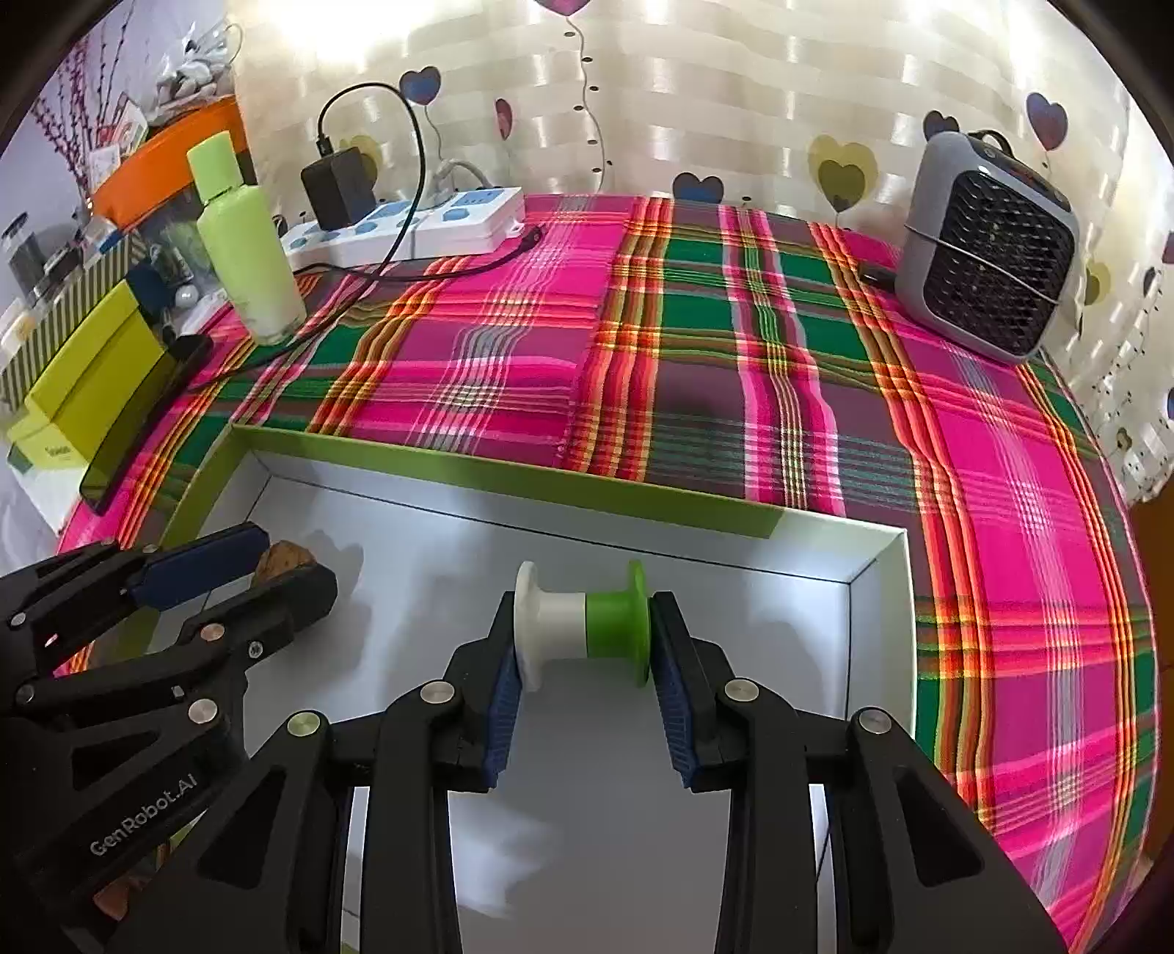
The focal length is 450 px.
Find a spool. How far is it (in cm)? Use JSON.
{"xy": [552, 624], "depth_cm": 10.7}
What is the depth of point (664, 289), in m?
0.228
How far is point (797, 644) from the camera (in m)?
0.118
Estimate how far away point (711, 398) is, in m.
0.176
